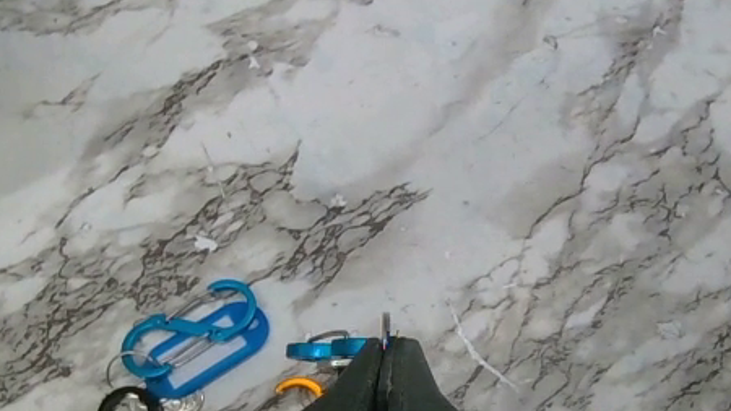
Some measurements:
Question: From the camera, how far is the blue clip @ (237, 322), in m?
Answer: 0.240m.

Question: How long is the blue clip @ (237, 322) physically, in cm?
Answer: 4.8cm.

